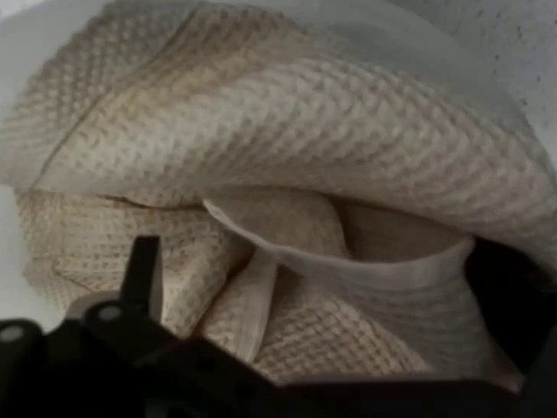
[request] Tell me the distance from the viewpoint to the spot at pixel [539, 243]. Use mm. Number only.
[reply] 136
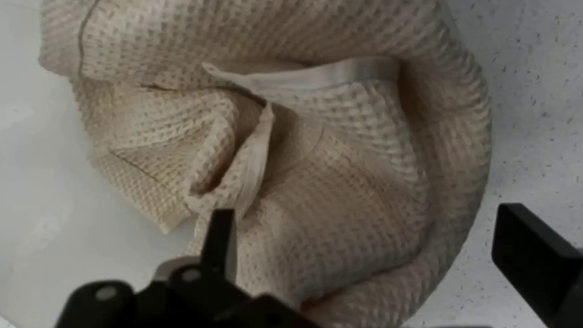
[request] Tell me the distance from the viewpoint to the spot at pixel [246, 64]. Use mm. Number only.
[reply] 186
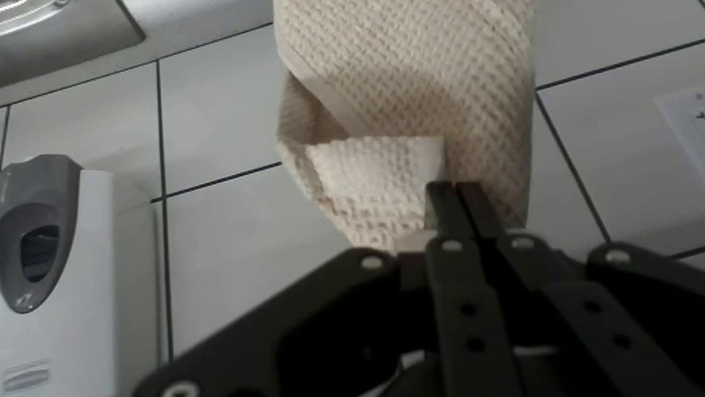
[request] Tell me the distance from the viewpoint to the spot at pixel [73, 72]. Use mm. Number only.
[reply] 702
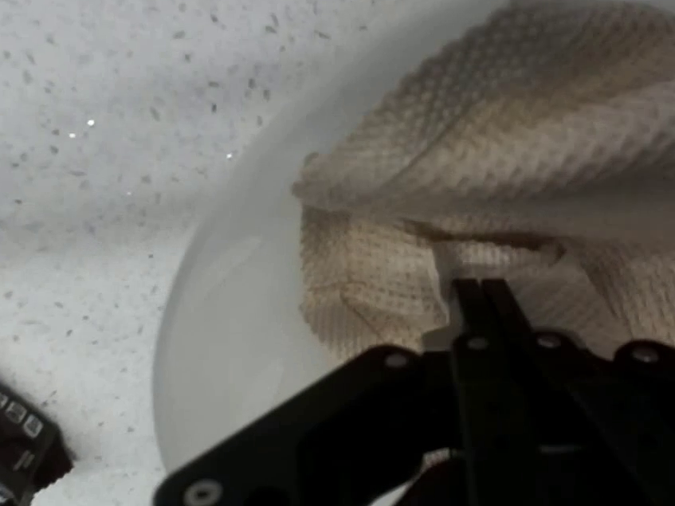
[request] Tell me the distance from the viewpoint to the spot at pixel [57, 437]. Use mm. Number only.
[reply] 241
